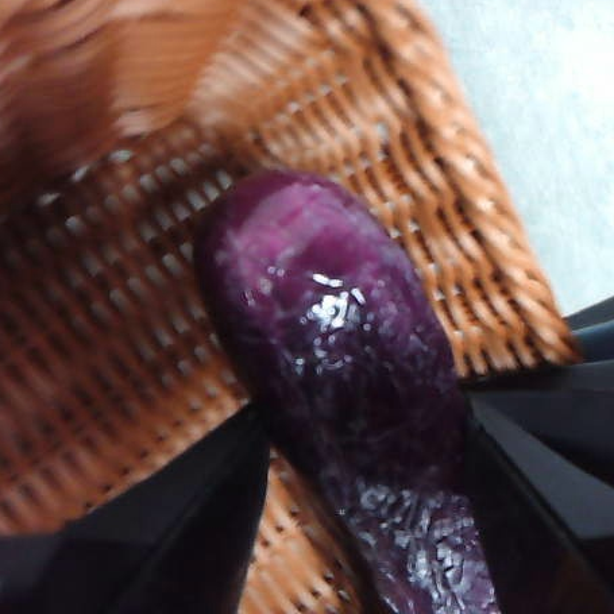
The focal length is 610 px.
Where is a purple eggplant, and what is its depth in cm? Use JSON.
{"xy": [329, 370], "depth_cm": 10.4}
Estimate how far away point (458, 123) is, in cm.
16.6
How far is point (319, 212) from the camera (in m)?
0.108
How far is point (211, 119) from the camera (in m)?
0.205
